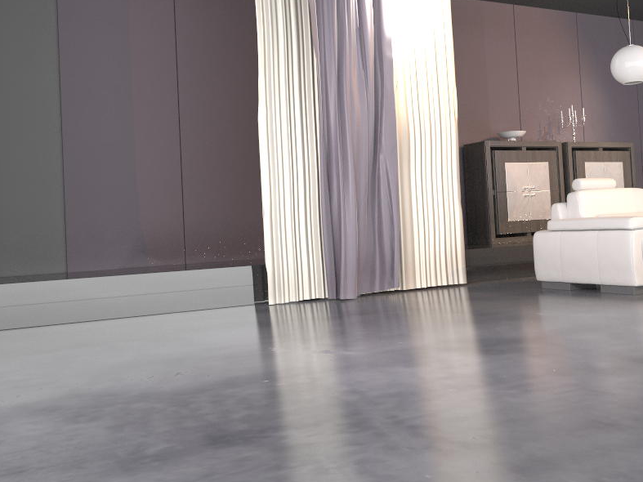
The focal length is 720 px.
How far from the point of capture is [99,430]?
2.16m

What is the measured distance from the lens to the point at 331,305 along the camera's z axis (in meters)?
5.28

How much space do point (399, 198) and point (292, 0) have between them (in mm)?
1822

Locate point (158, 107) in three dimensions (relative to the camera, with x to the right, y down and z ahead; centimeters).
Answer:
(-143, -117, 624)

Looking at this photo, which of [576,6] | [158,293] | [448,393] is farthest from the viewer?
[576,6]

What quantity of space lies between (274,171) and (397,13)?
180 centimetres

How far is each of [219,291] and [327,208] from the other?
103cm

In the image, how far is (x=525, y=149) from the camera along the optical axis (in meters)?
7.73

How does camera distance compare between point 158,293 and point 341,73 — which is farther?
point 341,73

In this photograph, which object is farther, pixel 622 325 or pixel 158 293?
pixel 158 293

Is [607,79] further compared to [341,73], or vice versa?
[607,79]

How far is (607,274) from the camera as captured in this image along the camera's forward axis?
514 cm

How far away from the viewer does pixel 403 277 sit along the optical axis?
6.03m

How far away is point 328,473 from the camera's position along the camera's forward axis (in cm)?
171

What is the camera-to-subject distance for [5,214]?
224 inches

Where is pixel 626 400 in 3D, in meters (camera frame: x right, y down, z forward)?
(0.92, 0.48, 2.23)

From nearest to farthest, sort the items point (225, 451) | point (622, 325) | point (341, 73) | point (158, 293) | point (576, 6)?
1. point (225, 451)
2. point (622, 325)
3. point (158, 293)
4. point (341, 73)
5. point (576, 6)

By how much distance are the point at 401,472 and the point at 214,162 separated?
508 centimetres

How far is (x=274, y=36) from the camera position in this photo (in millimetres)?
5490

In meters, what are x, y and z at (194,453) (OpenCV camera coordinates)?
(-0.33, 0.55, 1.90)

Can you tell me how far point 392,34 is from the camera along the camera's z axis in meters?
5.99

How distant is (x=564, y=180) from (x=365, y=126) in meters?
3.36

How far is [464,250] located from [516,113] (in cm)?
257
